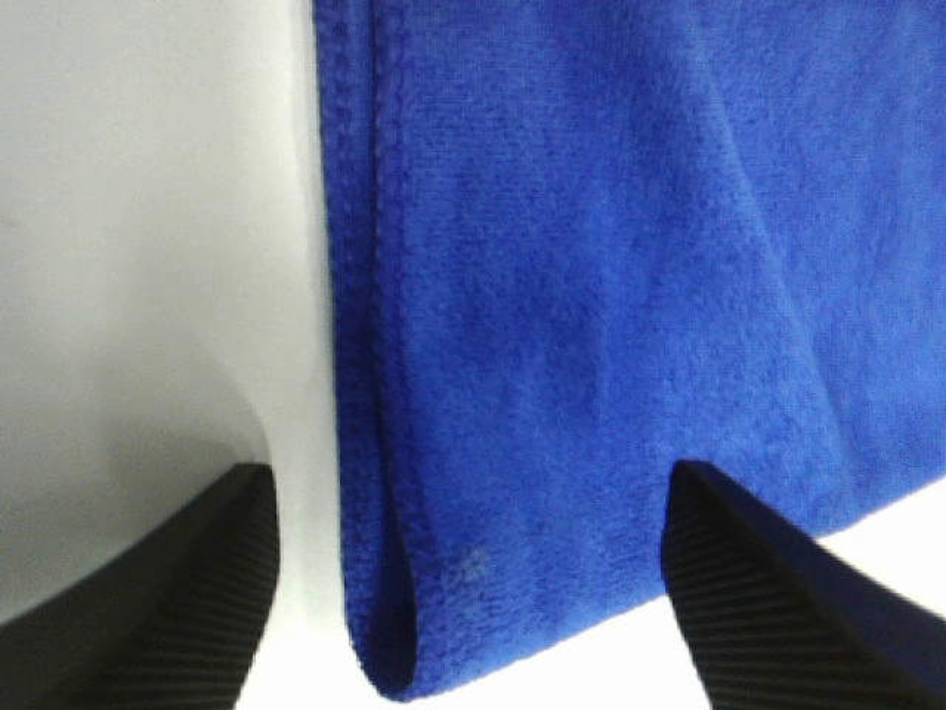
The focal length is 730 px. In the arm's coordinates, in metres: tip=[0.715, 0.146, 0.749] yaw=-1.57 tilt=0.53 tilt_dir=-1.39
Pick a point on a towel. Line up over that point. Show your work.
Towel: pixel (639, 232)
Going straight down, the gripper lands at: (437, 485)
Offset right in the picture ≈ 0.053 m
Offset up in the picture ≈ 0.040 m
Picture right, in the arm's axes = (cos(yaw), sin(yaw)) = (cos(-1.57), sin(-1.57)) = (0.001, -1.000)
Picture up, in the arm's axes = (-sin(yaw), cos(yaw)) = (1.000, 0.001)
Move = offset right * picture right + offset up * picture up = 0.053 * (0.001, -1.000) + 0.040 * (1.000, 0.001) = (0.040, -0.053) m
Target = tip + move = (0.715, 0.146) + (0.040, -0.053) = (0.755, 0.093) m
Length of the move = sqrt(0.040^2 + (-0.053)^2) = 0.066 m
Lined up before moving (within 0.02 m)? 0.066 >= 0.02, so no
